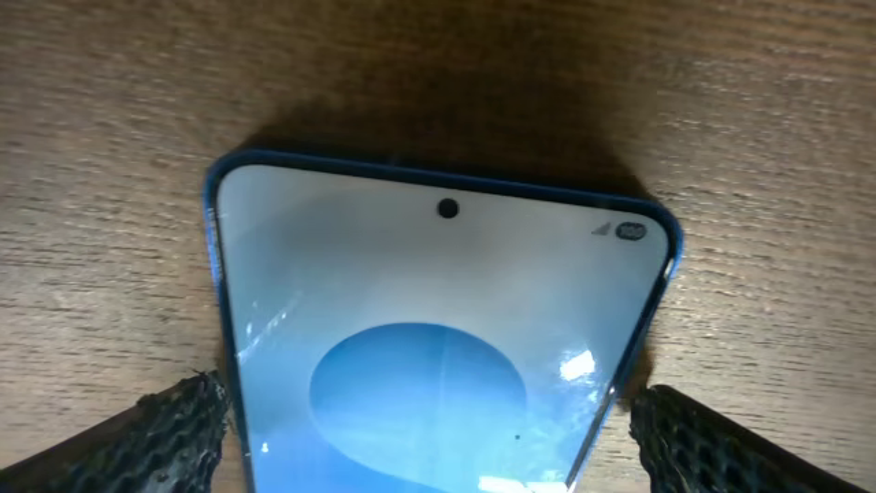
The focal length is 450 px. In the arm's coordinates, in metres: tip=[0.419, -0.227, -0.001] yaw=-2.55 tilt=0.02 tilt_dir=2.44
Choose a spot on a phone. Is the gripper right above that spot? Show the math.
Phone: at (440, 296)
Going straight down, the gripper lands at: (434, 404)
Offset right in the image ≈ 0.001 m
Offset up in the image ≈ 0.031 m
Image right, in the arm's axes = (cos(yaw), sin(yaw)) = (cos(-2.55), sin(-2.55)) = (-0.830, -0.558)
Image up, in the arm's axes = (-sin(yaw), cos(yaw)) = (0.558, -0.830)
Move = offset right × image right + offset up × image up = 0.001 × (-0.830, -0.558) + 0.031 × (0.558, -0.830) = (0.016, -0.026) m
Target = tip + move = (0.419, -0.227) + (0.016, -0.026) = (0.435, -0.253) m
Length of the move = √(0.016² + (-0.026)²) = 0.031 m
Lined up (within 0.02 m)? 0.031 ≥ 0.02, so no
